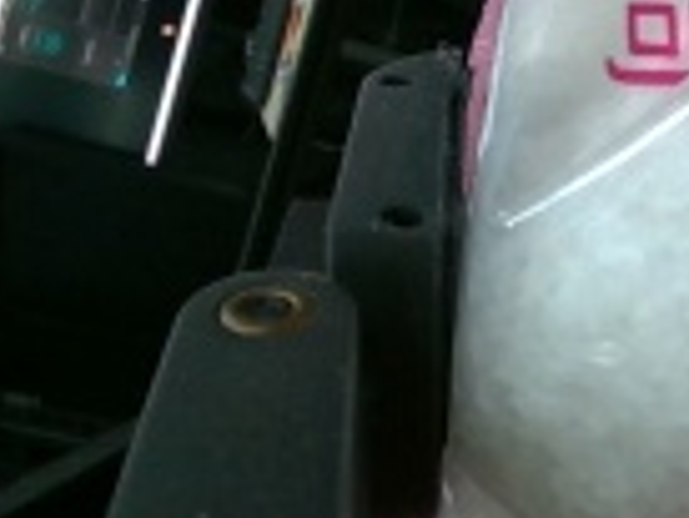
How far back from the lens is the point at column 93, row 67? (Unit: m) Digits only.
1.70
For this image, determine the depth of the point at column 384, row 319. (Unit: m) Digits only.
0.09
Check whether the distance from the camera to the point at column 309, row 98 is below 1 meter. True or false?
False.
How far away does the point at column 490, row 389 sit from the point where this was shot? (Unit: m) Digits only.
0.08
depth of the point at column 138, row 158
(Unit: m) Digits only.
1.75
